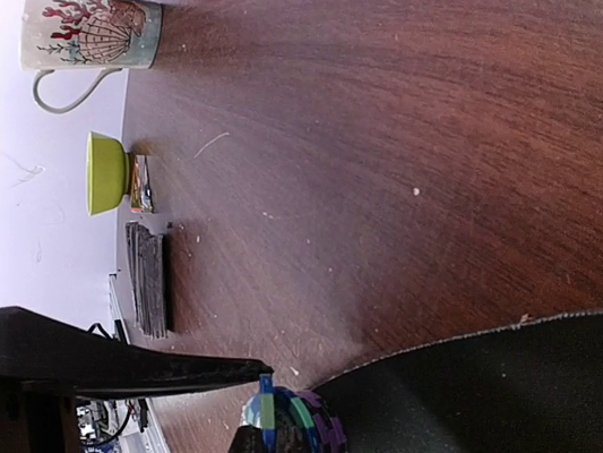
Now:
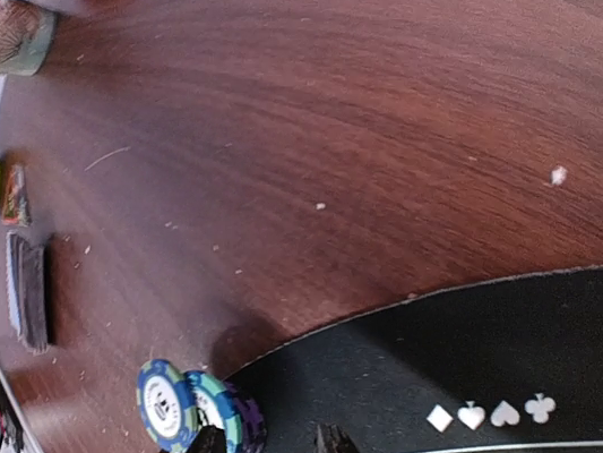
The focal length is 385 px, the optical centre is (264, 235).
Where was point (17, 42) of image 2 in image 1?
[126, 37]
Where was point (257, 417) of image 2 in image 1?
[339, 438]
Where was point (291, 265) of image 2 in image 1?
[384, 265]
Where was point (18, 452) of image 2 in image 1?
[142, 428]
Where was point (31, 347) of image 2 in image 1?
[146, 333]
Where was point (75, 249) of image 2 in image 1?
[188, 238]
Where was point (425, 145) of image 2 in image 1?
[543, 103]
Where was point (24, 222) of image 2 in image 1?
[149, 210]
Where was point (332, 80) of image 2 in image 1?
[420, 30]
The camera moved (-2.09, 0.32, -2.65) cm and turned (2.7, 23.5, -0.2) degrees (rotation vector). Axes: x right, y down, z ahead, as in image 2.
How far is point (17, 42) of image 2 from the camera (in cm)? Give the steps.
Match in image 1: (126, 37)
Lens distortion: too large to triangulate
Depth ≈ 27.8 cm
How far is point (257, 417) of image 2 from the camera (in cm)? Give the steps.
Match in image 1: (339, 438)
Lens distortion: too large to triangulate
Depth ≈ 14.5 cm
